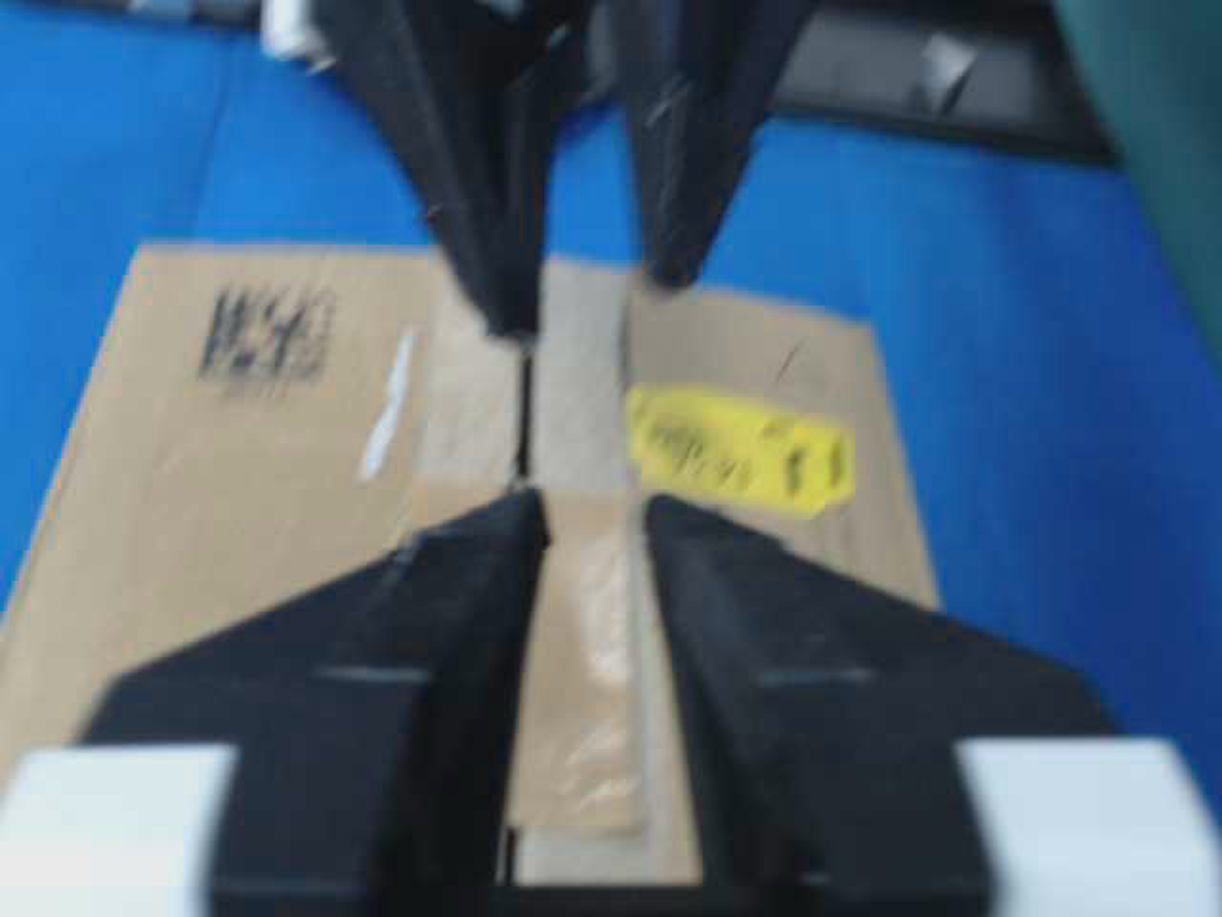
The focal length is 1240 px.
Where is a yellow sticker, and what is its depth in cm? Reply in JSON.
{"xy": [701, 444], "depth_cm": 31.7}
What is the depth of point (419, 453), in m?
0.298
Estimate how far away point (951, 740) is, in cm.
7.6
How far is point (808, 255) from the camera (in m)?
0.571
